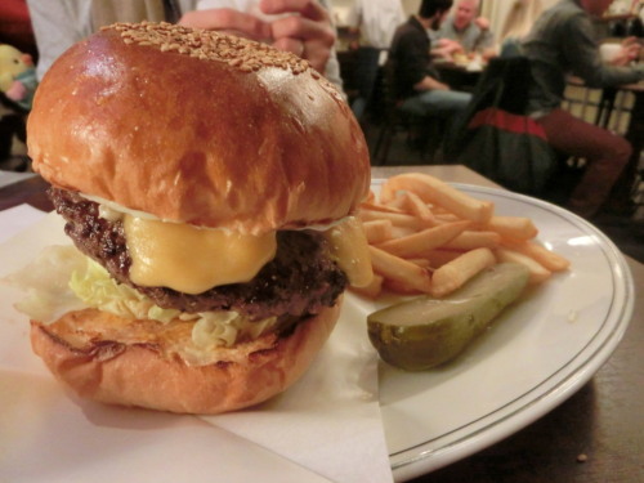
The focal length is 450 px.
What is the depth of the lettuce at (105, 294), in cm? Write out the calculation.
Edge pixels: (8, 277), (278, 321)
True size ≈ 8.9 cm
Size in pixels = √((278 − 8)² + (321 − 277)²) = 274 px
Distance = focal length × true size ÷ size in pixels = 450 × 8.9 ÷ 274 = 14.6 cm
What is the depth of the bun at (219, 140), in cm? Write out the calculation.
Edge pixels: (34, 97), (370, 159)
True size ≈ 11.0 cm
Size in pixels = √((370 − 34)² + (159 − 97)²) = 342 px
Distance = focal length × true size ÷ size in pixels = 450 × 11.0 ÷ 342 = 14.5 cm
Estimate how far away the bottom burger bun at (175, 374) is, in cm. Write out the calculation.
Edge pixels: (29, 335), (337, 322)
True size ≈ 10.7 cm
Size in pixels = √((337 − 29)² + (335 − 322)²) = 308 px
Distance = focal length × true size ÷ size in pixels = 450 × 10.7 ÷ 308 = 15.6 cm
